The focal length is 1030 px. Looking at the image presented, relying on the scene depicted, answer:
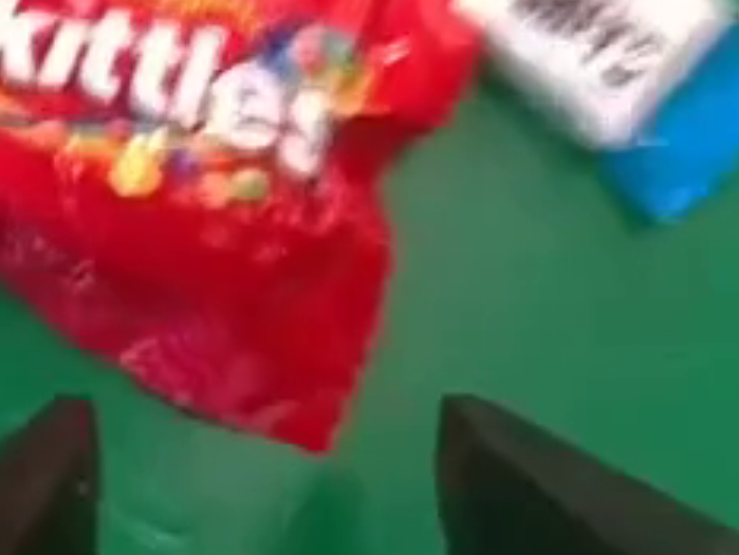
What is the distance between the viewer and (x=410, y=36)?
0.125 metres

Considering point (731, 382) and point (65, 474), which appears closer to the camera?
point (65, 474)

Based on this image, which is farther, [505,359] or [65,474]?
[505,359]

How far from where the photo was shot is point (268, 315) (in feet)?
0.398

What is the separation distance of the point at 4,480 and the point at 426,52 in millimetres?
72

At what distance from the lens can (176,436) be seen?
12.6 cm

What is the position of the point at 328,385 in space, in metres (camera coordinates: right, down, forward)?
(-0.006, 0.013, 0.127)

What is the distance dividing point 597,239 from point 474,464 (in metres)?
0.058

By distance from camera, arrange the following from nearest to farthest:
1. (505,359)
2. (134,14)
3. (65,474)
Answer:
(65,474), (134,14), (505,359)

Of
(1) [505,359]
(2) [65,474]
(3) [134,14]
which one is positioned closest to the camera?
(2) [65,474]

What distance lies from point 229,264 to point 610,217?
59mm

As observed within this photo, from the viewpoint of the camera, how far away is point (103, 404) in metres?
0.124

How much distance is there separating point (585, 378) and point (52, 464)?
0.081m

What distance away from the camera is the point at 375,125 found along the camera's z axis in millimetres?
124

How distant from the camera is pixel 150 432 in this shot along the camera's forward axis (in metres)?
0.125

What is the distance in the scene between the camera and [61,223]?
112 mm

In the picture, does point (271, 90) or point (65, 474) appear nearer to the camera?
point (65, 474)

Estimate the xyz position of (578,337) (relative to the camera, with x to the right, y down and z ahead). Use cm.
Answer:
(2.7, 0.8, 14.4)

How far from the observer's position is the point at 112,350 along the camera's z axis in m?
0.125

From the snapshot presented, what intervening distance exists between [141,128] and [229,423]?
38mm

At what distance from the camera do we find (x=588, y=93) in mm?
145

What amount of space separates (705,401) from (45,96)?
0.095 meters

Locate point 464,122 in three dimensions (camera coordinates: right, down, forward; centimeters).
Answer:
(1.2, -2.2, 14.6)
